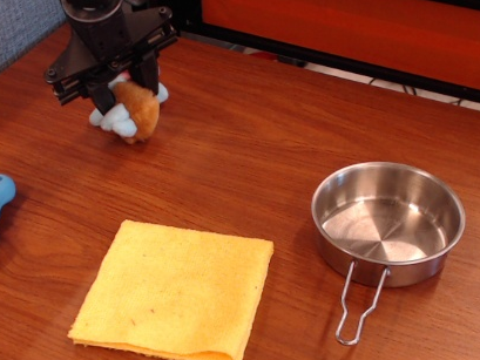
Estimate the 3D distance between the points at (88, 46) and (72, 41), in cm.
2.1
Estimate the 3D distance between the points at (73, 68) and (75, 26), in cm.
2.9
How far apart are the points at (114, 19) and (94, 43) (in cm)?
2.2
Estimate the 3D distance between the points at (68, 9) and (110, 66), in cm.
6.4
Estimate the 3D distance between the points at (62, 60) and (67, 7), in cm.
4.8
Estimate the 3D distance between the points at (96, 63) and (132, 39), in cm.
3.1
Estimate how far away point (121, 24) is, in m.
0.485
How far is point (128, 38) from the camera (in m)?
0.499
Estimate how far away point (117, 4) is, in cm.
46.3
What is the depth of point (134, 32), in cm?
51.1
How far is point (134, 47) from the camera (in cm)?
52.8
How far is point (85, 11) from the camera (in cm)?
46.2
